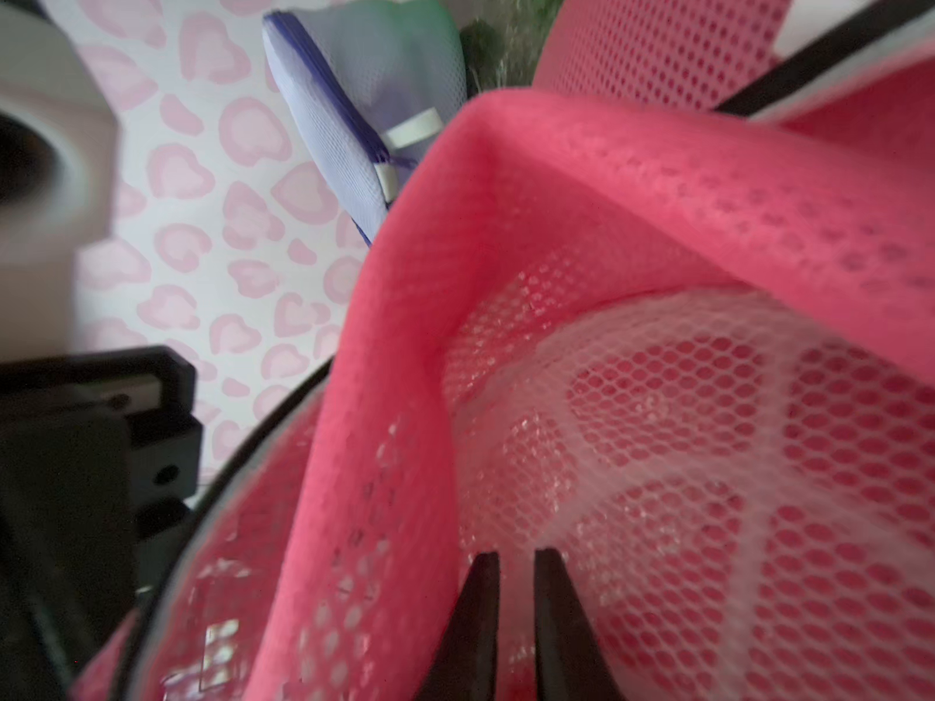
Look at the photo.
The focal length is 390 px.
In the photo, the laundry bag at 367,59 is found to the left of the gripper.
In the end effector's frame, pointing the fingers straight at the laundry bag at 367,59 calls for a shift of 9.4 centimeters left and 13.2 centimeters up.
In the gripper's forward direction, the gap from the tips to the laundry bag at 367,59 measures 24.1 centimeters.
